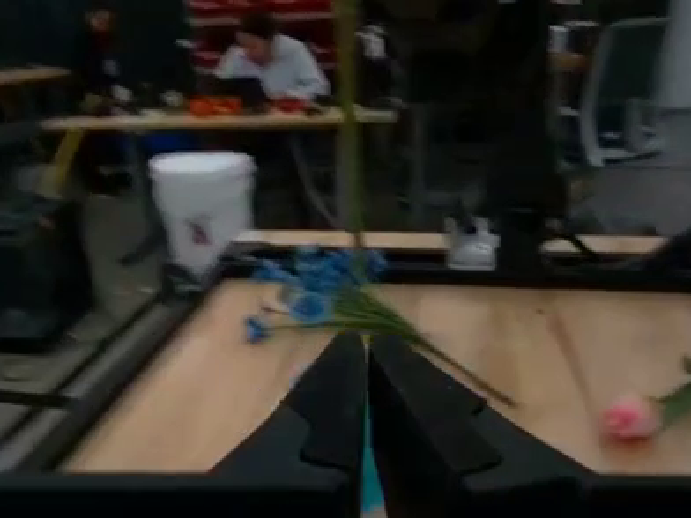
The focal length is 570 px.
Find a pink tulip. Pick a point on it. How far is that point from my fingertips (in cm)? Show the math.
Where the fingertips would meet: at (373, 361), depth ≈ 11.0 cm
Pink tulip: at (631, 416), depth ≈ 39.9 cm
Ahead = object depth - fingertip depth = 39.9 - 11.0 = 28.9 cm
Right of the fingertips ≈ 20.9 cm
Down from the fingertips ≈ 9.0 cm
Total distance = sqrt(ahead^2 + right^2 + down^2) = sqrt(28.9^2 + 20.9^2 + 9.0^2) = 36.8 cm
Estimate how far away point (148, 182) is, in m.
3.17
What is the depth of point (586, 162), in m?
2.76
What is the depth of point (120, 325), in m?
2.35
